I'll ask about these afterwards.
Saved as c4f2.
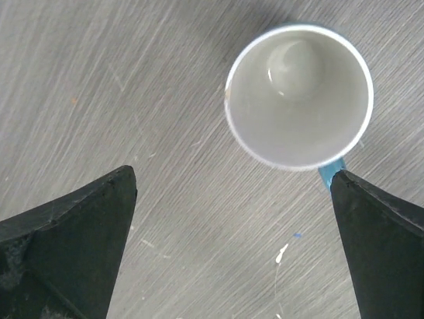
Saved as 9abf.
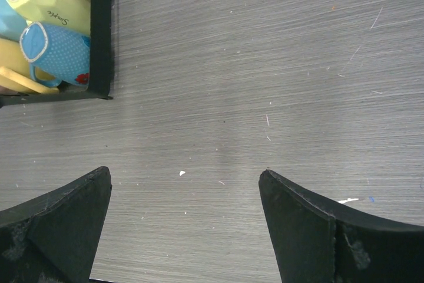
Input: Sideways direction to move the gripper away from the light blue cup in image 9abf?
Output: Right
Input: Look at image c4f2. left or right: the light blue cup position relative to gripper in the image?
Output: Right
